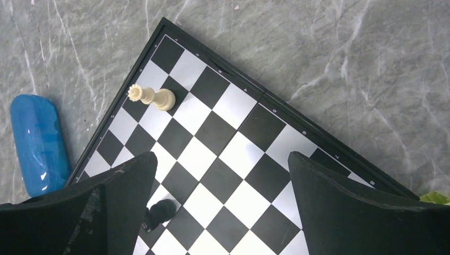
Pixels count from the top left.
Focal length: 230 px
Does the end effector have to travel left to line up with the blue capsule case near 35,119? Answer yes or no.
yes
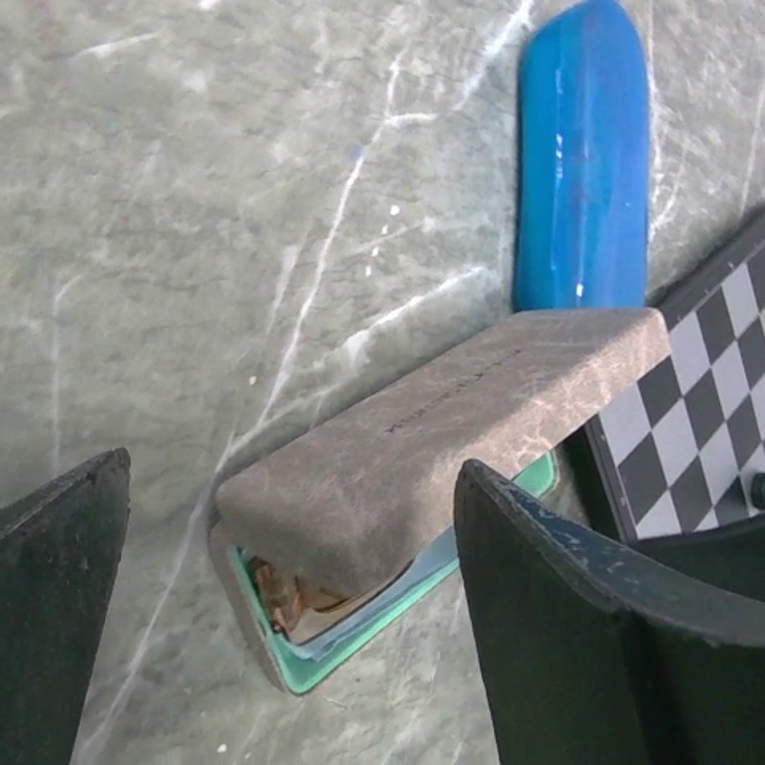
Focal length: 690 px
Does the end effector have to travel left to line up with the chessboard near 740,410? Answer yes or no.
no
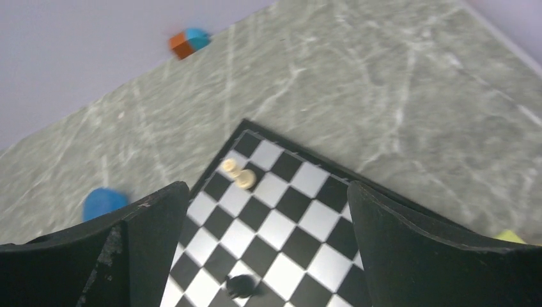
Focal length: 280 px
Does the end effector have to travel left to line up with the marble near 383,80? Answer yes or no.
no
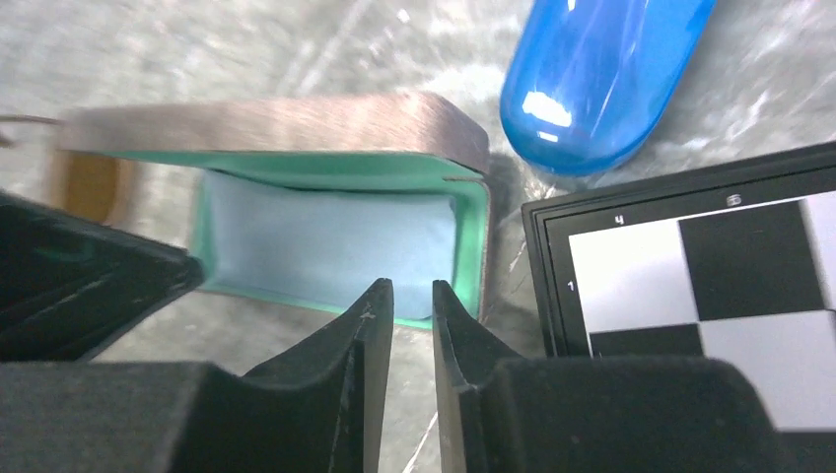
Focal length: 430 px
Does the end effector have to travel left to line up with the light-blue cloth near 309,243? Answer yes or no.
yes
